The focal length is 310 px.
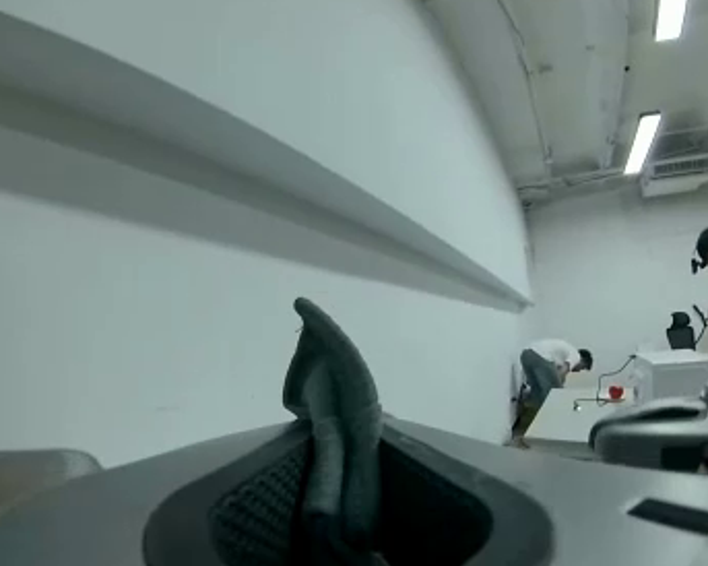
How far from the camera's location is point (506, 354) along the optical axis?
2.831 m

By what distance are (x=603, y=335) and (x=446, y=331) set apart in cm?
361.7

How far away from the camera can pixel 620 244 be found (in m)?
3.618

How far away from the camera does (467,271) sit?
1.639 meters

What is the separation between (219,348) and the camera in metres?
0.514

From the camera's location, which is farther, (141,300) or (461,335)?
(461,335)

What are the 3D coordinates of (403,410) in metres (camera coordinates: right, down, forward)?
(0.178, 0.449, 1.058)

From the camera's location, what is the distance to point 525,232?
3967 mm

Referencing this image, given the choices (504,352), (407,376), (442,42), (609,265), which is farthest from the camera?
(609,265)

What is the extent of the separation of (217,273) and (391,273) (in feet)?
2.116

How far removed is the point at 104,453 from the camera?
334mm

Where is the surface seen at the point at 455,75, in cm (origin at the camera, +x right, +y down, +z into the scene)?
(64.5, -127.9, 167.5)

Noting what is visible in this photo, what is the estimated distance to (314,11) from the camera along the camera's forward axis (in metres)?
0.570

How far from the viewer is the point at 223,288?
53.2 cm

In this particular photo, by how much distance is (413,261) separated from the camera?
1213 millimetres

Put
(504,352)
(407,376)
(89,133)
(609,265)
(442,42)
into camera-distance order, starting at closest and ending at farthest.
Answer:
(89,133), (407,376), (442,42), (504,352), (609,265)

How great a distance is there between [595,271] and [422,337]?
4016 mm

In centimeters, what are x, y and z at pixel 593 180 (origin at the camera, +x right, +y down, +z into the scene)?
(323.7, -133.7, 353.8)

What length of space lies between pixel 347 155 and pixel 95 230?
18.76 inches

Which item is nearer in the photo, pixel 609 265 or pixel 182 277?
pixel 182 277

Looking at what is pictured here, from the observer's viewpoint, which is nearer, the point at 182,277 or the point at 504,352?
the point at 182,277

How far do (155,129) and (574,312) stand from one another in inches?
191.89

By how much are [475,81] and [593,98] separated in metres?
1.217
